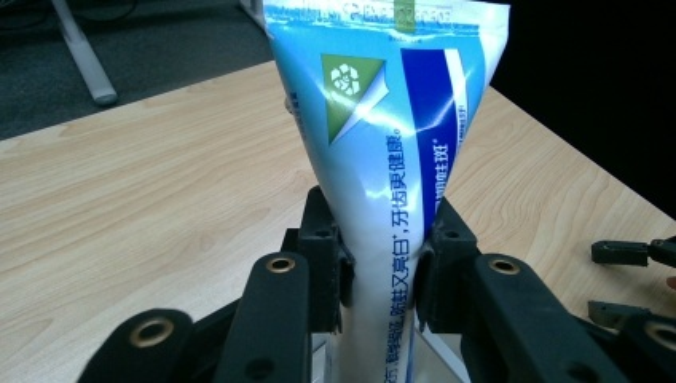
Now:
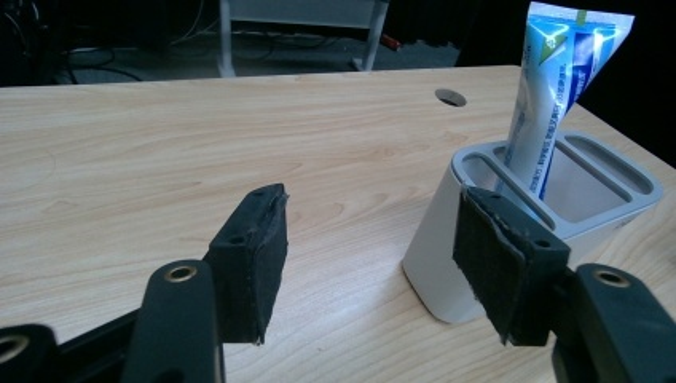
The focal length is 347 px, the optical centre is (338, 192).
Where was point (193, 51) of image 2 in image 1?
[25, 20]
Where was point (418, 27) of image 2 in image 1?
out of view
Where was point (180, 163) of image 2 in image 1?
out of view
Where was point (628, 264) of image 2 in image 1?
hidden
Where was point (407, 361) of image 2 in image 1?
out of view
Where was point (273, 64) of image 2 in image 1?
[141, 23]
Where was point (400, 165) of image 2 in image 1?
[224, 261]
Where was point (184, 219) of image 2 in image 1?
out of view
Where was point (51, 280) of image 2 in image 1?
out of view
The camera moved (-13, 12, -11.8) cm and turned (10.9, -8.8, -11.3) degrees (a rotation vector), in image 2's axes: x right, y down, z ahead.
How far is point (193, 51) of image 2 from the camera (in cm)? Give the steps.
Same point in image 1: (25, 20)
Lens distortion: small
Corrected for the turn = (25, 20) rotated by (-10.9, 8.8, 11.3) degrees = (155, 67)
Shift in x = 155 − 193 = -38 px
Pixels from centre = 155 − 338 = -183 px
Depth = (focal length × move right − pixels from centre × move ahead) ÷ shift = (347 × (-13) − (-183) × (-11.8)) ÷ (-38) = (-4511 − 2159.4) ÷ (-38) = -6670.4 ÷ (-38) = 175.5 cm
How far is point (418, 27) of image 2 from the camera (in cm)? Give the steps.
Same point in image 1: out of view, so can't triangulate
Estimated depth ≈ 225.9 cm
